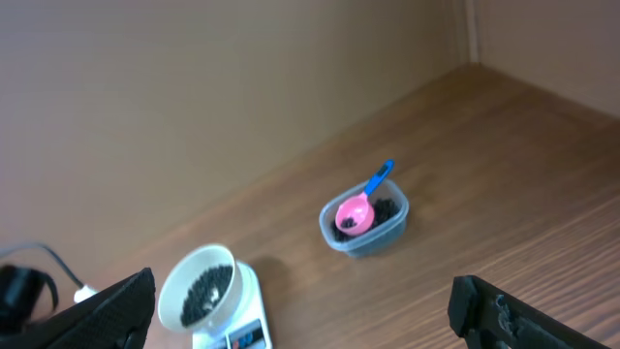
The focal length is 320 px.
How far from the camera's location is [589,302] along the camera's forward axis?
0.41 meters

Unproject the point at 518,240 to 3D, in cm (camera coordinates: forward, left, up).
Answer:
(49.2, -33.5, -10.6)

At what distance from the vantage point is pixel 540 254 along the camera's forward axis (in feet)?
1.53

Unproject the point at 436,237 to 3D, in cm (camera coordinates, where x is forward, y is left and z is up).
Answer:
(55.7, -23.0, -11.2)

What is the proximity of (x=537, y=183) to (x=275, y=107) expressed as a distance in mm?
575

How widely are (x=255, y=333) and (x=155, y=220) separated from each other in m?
0.50

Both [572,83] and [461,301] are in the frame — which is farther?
[572,83]

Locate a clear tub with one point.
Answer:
[373,243]

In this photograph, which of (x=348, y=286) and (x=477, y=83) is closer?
(x=348, y=286)

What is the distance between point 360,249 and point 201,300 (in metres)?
0.33

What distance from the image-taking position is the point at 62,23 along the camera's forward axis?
58.8 centimetres

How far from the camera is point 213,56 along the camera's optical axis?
0.69m

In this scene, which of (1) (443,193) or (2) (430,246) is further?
(1) (443,193)

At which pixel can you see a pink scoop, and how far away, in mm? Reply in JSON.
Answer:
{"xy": [354, 215], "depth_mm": 614}

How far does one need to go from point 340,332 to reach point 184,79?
605mm

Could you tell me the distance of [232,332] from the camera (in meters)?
0.57

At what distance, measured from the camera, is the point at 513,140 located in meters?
0.63

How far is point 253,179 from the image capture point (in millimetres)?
902

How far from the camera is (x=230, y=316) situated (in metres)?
0.57
